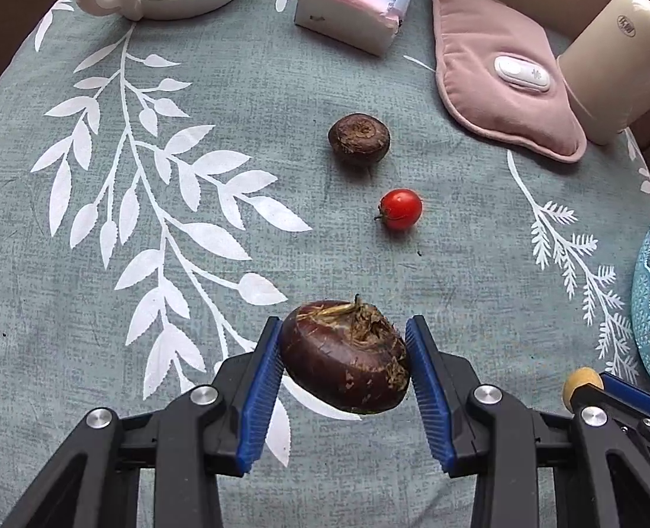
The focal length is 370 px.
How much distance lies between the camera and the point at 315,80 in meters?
0.263

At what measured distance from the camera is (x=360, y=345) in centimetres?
10.3

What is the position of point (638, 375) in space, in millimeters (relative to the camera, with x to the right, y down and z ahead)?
(309, 122, 251)

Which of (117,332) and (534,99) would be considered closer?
(117,332)

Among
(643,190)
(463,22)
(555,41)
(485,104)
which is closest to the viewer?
(485,104)

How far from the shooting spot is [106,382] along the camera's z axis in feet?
0.588

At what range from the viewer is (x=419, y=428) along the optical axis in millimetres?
208

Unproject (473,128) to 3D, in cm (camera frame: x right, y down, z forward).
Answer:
(12.5, -11.3, 27.4)

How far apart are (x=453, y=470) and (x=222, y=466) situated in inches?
1.95

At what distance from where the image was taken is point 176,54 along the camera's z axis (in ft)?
0.819

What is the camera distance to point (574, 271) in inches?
10.44

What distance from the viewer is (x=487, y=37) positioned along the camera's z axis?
0.942ft

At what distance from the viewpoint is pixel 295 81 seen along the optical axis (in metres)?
0.258

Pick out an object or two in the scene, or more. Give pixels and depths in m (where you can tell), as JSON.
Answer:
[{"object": "round table", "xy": [24, 198]}, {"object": "light blue lattice fruit basket", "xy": [646, 316], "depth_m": 0.219}, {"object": "cherry tomato", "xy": [401, 209], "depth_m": 0.226}, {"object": "tissue pack", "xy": [356, 2], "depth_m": 0.248}, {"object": "dark brown water chestnut", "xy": [347, 356]}, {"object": "cream jug", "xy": [640, 44]}]

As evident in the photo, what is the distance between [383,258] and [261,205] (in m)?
0.086

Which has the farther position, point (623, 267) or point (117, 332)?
point (623, 267)

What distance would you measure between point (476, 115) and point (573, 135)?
113 millimetres

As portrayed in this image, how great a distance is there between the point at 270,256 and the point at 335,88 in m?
0.146
